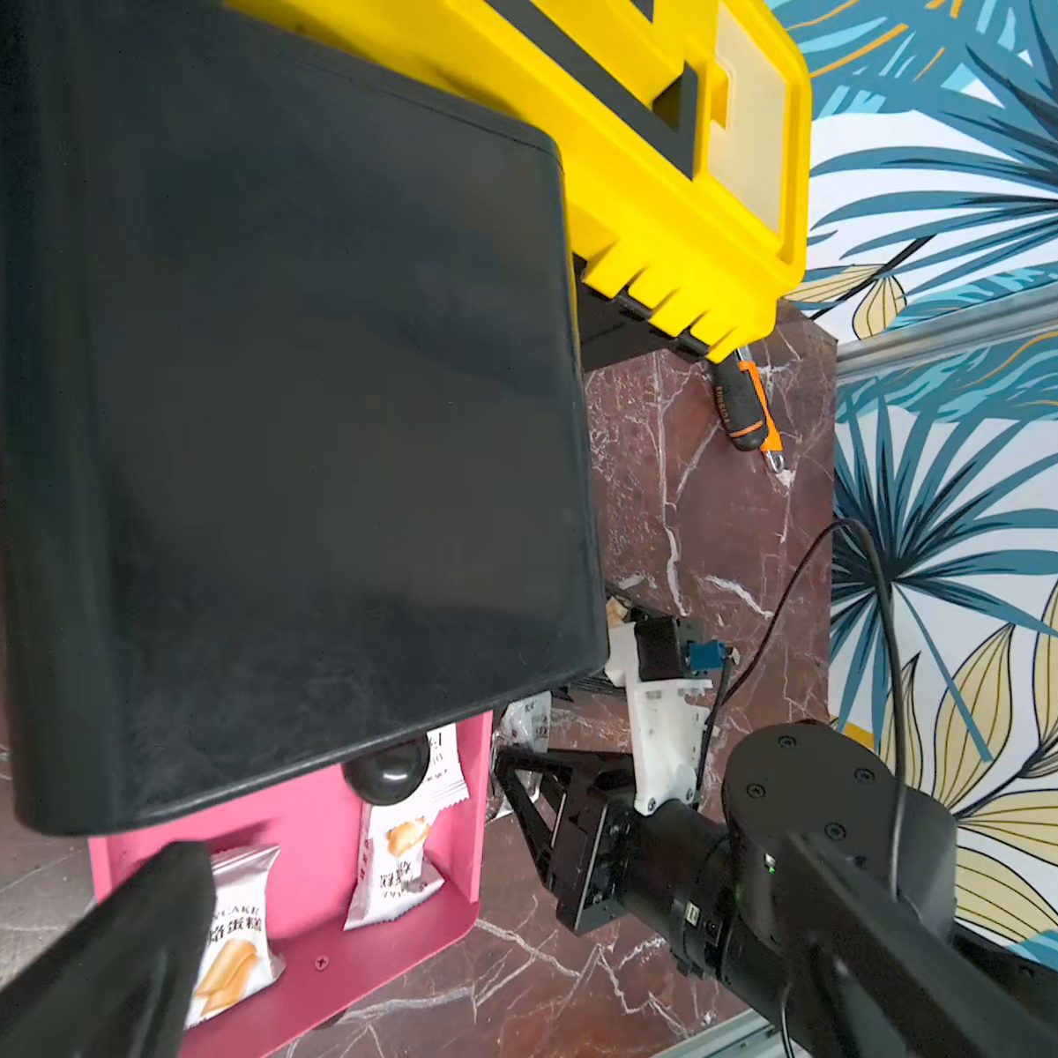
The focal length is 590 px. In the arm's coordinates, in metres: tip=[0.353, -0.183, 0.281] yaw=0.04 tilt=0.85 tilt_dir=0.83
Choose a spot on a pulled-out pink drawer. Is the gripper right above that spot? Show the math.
Pulled-out pink drawer: at (308, 813)
Spot straight below the gripper: (304, 753)
Gap right in the image ≈ 0.056 m
Gap up in the image ≈ -0.063 m
Image right, in the arm's axes = (cos(yaw), sin(yaw)) = (cos(0.04), sin(0.04)) = (0.999, 0.040)
Image up, in the arm's axes = (-sin(yaw), cos(yaw)) = (-0.040, 0.999)
Move = gap right × image right + gap up × image up = 0.056 × (0.999, 0.040) + (-0.063) × (-0.040, 0.999) = (0.058, -0.061) m
Goal = tip + move = (0.353, -0.183) + (0.058, -0.061) = (0.411, -0.244) m
Length of the move = √(0.058² + (-0.061)²) = 0.084 m
Lined up (within 0.02 m)? 0.084 ≥ 0.02, so no
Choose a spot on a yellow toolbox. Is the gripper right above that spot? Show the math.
Yellow toolbox: at (666, 90)
Spot straight below the gripper: (304, 753)
Gap right in the image ≈ 0.177 m
Gap up in the image ≈ 0.271 m
Image right, in the arm's axes = (cos(yaw), sin(yaw)) = (cos(0.04), sin(0.04)) = (0.999, 0.040)
Image up, in the arm's axes = (-sin(yaw), cos(yaw)) = (-0.040, 0.999)
Move = gap right × image right + gap up × image up = 0.177 × (0.999, 0.040) + 0.271 × (-0.040, 0.999) = (0.166, 0.278) m
Goal = tip + move = (0.353, -0.183) + (0.166, 0.278) = (0.519, 0.095) m
Length of the move = √(0.166² + 0.278²) = 0.324 m
Lined up (within 0.02 m)? 0.324 ≥ 0.02, so no
